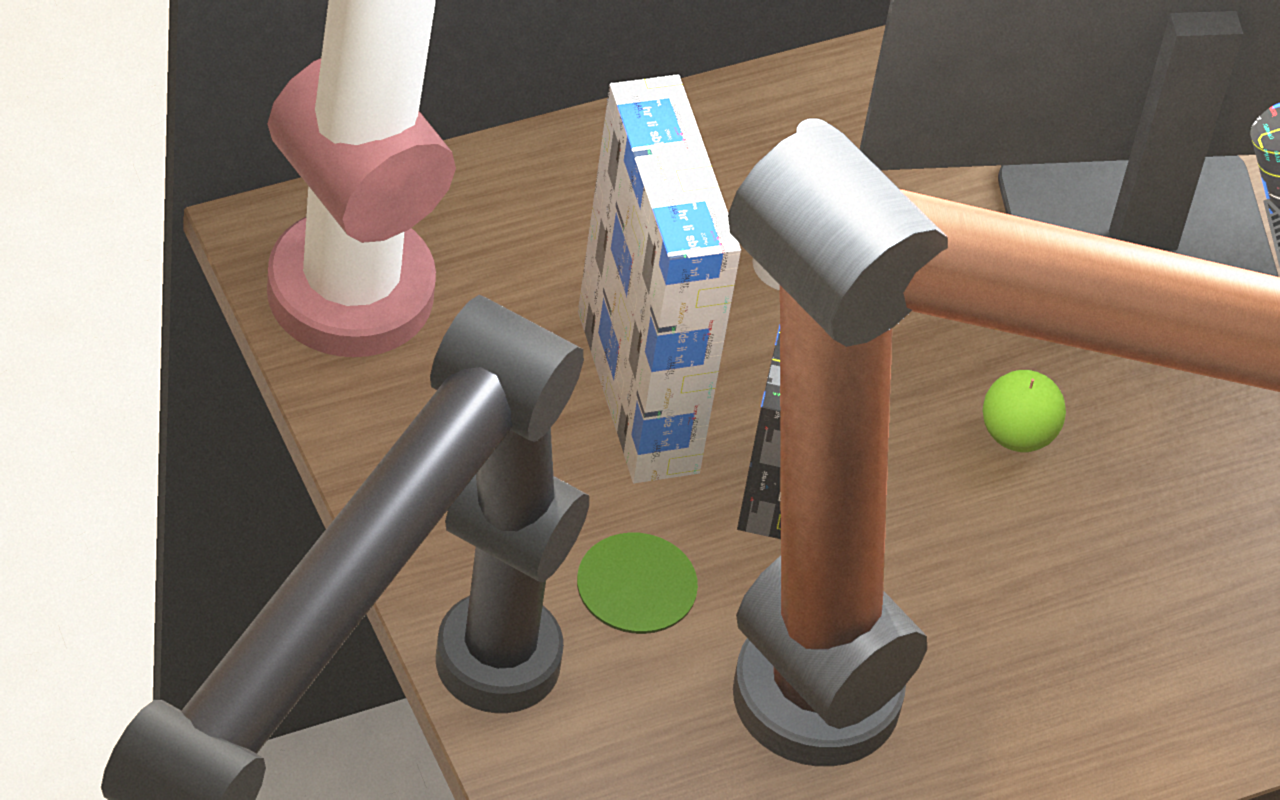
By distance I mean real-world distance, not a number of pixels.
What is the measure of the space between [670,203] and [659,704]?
0.389 metres

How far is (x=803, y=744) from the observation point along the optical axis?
3364 millimetres

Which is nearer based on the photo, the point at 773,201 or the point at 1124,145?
the point at 773,201

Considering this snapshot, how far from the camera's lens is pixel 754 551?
351.0 cm

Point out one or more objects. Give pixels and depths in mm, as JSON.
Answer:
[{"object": "box", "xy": [657, 278], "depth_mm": 3364}, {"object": "coaster", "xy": [637, 583], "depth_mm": 3474}]

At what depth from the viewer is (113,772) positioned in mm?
2873

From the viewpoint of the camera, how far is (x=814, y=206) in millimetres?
2863

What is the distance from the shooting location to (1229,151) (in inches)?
145.07

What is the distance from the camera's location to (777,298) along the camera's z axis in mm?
3674

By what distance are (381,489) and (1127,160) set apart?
1043 mm

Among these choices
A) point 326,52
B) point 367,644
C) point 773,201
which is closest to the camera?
point 773,201

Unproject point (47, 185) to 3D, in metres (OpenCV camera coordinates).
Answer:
(-0.643, -0.233, 4.784)

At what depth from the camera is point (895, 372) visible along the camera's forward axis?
3.638 m

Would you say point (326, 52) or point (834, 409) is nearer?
point (834, 409)

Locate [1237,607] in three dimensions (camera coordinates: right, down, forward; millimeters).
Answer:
(478, 166, 3524)

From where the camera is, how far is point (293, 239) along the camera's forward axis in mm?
3615

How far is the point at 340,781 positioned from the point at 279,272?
0.897m

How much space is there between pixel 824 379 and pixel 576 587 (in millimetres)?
539
